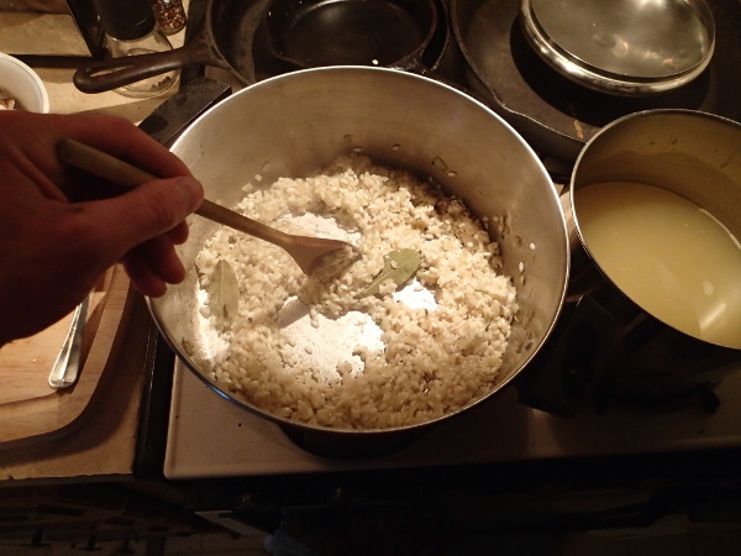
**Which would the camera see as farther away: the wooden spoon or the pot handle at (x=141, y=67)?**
The pot handle.

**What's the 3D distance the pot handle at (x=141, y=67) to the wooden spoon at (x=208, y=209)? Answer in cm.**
Around 16.0 cm.

